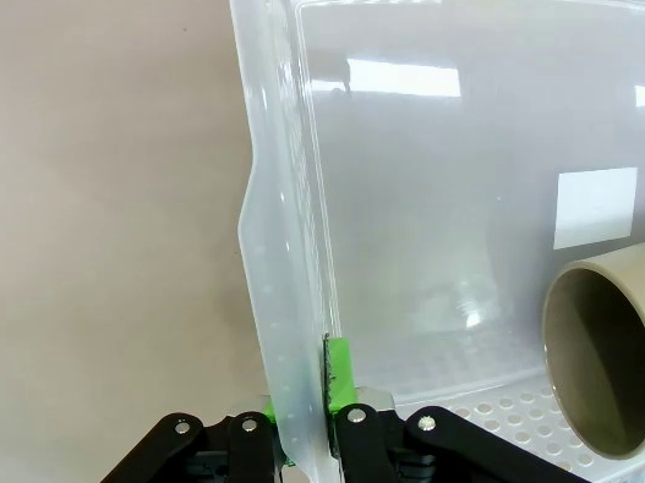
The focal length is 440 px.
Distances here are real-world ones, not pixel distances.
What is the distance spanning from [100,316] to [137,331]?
21 millimetres

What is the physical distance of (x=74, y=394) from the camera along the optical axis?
0.226 meters

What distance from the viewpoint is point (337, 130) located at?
6.58 inches

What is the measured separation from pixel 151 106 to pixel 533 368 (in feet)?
0.747

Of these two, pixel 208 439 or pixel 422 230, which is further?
pixel 422 230

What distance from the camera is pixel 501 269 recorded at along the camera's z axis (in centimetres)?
19.5

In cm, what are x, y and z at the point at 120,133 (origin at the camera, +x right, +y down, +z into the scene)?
(-8.8, -4.7, 17.5)

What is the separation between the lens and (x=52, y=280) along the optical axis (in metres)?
0.200

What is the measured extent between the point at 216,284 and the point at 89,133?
3.57 inches

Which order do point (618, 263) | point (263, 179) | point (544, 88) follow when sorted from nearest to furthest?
point (263, 179) → point (618, 263) → point (544, 88)

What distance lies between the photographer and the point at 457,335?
20.6cm

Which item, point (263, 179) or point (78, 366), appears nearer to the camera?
point (263, 179)

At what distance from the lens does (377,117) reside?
166 mm

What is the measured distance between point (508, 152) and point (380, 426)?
0.130 metres

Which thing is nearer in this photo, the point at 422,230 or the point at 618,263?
the point at 618,263

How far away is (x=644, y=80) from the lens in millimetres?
163

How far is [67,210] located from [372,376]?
0.169m

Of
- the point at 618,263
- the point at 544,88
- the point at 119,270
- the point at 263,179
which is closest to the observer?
the point at 263,179

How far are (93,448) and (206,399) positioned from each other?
0.336ft

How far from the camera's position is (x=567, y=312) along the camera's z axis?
184 millimetres

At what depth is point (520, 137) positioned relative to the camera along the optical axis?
17.3 cm

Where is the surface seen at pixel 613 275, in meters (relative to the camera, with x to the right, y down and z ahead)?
(0.107, 0.013, 0.138)

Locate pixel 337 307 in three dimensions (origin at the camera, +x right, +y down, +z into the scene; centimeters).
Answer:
(0.7, 2.9, 19.5)
